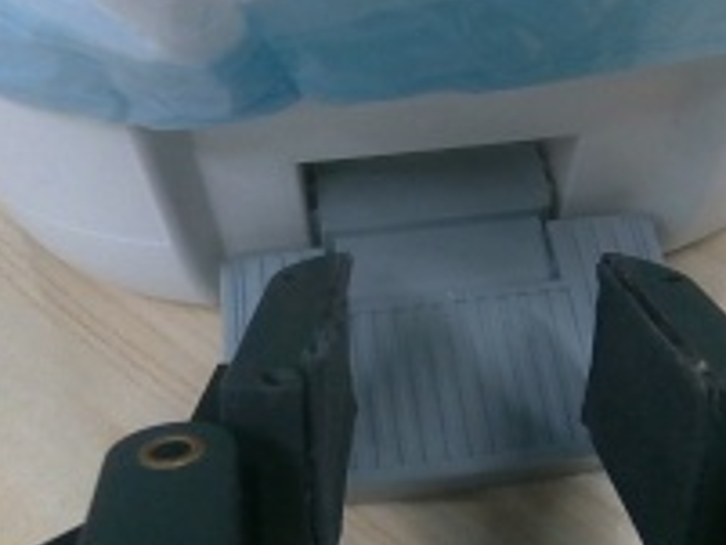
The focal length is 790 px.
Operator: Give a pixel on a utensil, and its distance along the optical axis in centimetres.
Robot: no utensil visible
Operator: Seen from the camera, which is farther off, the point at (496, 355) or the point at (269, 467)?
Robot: point at (496, 355)
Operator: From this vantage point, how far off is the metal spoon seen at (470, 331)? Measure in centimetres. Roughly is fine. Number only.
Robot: not in this picture
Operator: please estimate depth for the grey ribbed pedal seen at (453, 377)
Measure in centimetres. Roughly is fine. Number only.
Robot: 10
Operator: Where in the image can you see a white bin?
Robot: (70, 221)
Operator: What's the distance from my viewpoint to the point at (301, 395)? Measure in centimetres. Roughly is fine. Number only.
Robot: 7
